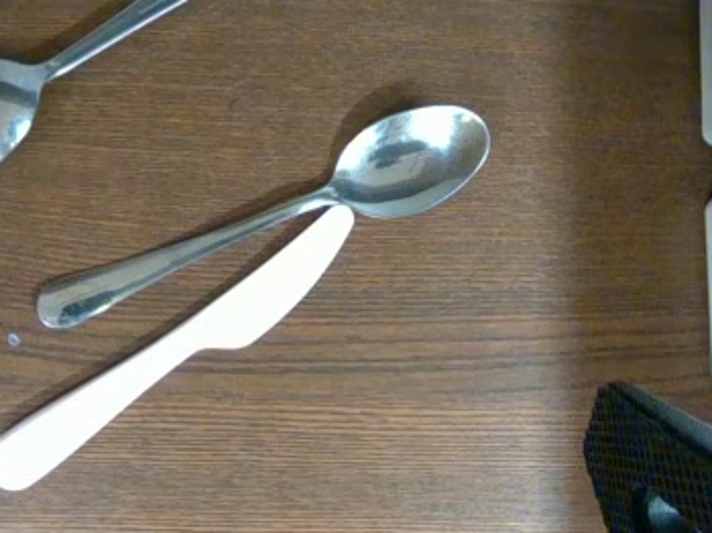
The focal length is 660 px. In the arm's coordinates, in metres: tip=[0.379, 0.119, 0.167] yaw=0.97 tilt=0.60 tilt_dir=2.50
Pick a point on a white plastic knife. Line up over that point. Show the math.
White plastic knife: pixel (178, 354)
Where the gripper would land: (265, 331)
Offset right in the picture ≈ -0.036 m
Offset up in the picture ≈ -0.010 m
Picture right, in the arm's axes = (cos(yaw), sin(yaw)) = (cos(0.97), sin(0.97)) = (0.565, 0.825)
Picture up, in the arm's axes = (-sin(yaw), cos(yaw)) = (-0.825, 0.565)
Move = offset right · picture right + offset up · picture up = -0.036 · (0.565, 0.825) + (-0.010) · (-0.825, 0.565) = (-0.012, -0.035) m
Target = tip + move = (0.379, 0.119) + (-0.012, -0.035) = (0.367, 0.084) m
Length of the move = √((-0.012)² + (-0.035)²) = 0.037 m
Lined up before moving (within 0.02 m)? 0.037 ≥ 0.02, so no
